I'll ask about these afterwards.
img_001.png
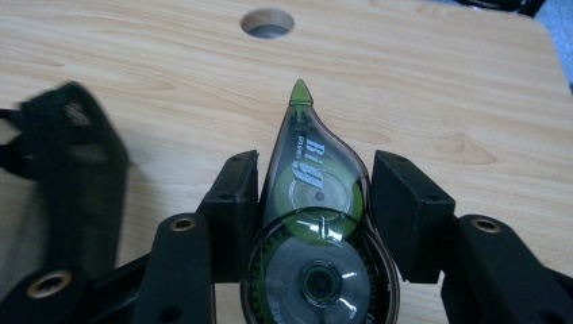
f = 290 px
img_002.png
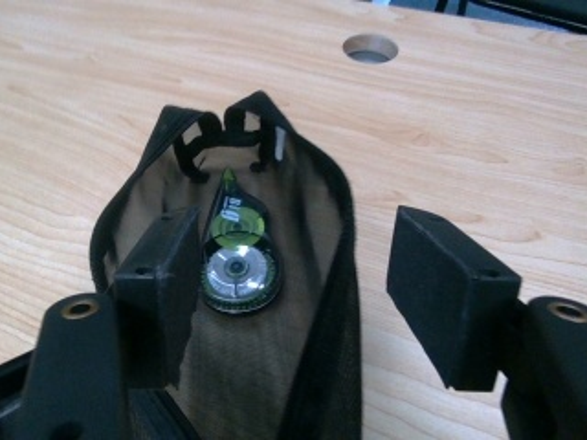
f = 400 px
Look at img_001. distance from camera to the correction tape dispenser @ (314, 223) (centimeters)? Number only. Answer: 8.9
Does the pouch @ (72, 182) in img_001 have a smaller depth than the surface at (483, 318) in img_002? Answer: No.
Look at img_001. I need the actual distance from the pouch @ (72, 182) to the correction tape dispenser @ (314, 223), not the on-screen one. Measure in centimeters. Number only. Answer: 10.2
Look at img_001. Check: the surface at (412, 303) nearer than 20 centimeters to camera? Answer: Yes.
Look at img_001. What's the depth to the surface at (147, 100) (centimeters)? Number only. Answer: 21.5
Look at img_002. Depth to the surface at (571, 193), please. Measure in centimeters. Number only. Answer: 27.5
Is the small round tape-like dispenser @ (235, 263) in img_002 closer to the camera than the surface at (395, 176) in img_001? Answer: No.
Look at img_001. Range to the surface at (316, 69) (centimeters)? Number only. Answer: 23.5
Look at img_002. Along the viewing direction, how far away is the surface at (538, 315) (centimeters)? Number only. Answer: 6.9
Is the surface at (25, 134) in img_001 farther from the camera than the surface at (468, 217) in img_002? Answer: No.
